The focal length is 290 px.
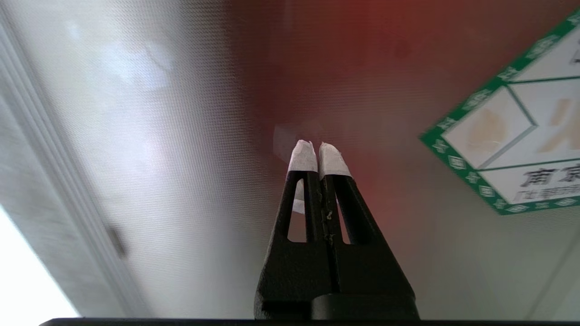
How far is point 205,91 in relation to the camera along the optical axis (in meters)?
0.252

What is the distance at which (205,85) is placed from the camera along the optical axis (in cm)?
25.0

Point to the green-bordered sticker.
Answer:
(512, 136)

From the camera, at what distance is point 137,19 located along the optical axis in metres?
0.247
